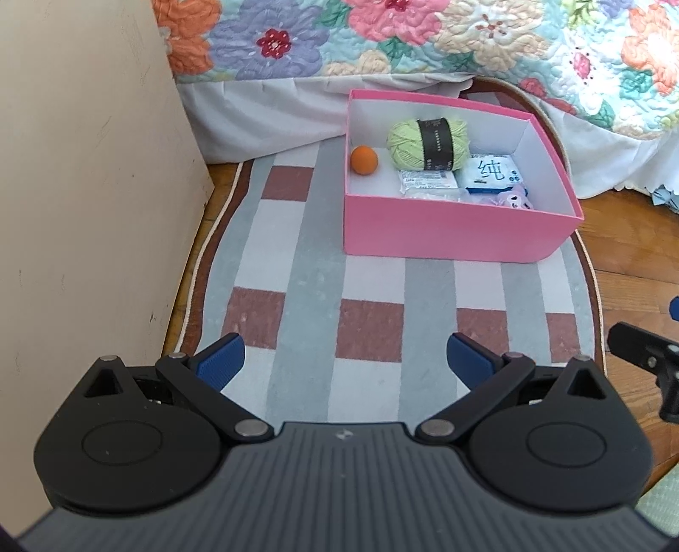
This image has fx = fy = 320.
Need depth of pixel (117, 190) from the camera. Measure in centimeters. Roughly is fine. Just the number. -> 23
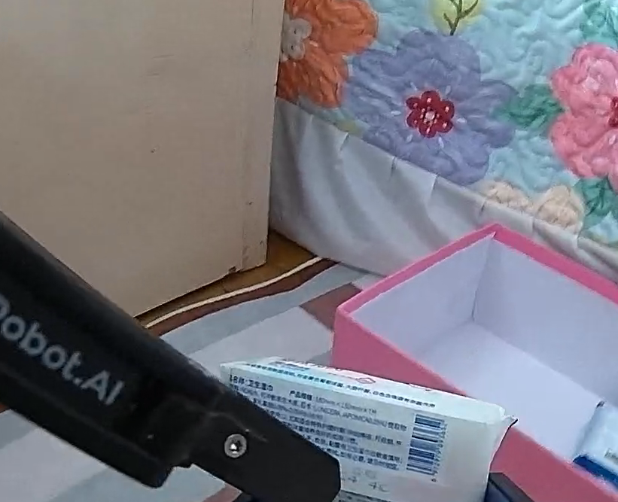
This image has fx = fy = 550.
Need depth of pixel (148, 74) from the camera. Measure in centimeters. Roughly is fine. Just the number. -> 42
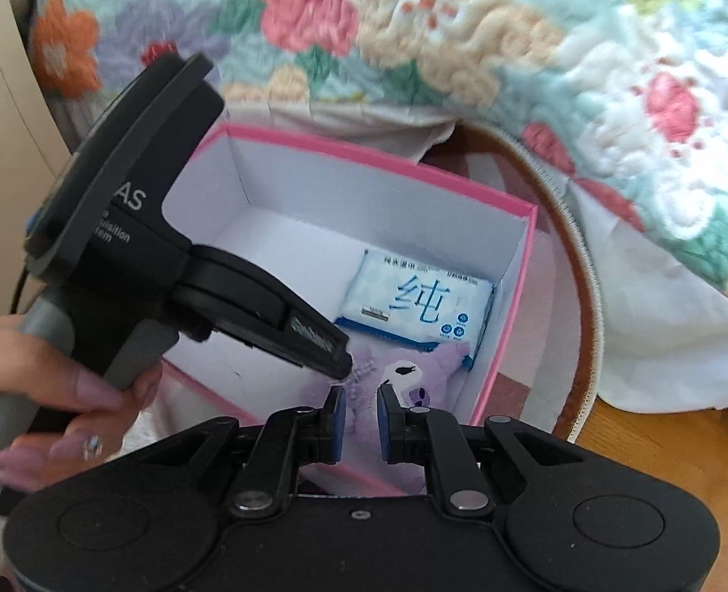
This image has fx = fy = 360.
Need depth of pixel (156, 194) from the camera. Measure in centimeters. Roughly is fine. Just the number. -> 10
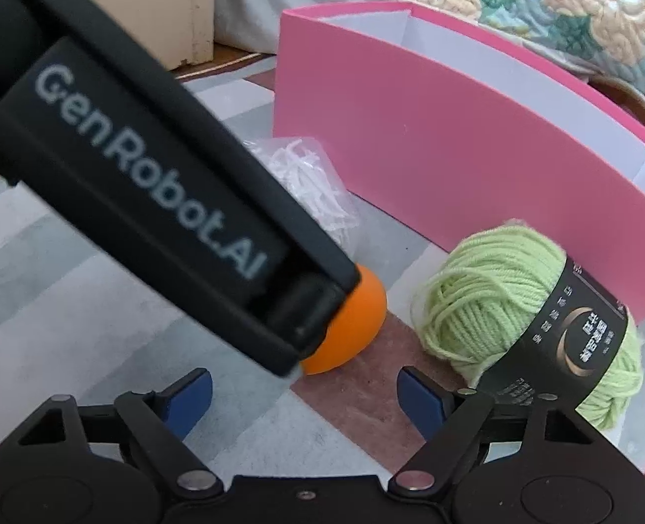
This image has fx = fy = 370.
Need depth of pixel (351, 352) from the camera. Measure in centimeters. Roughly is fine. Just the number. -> 16
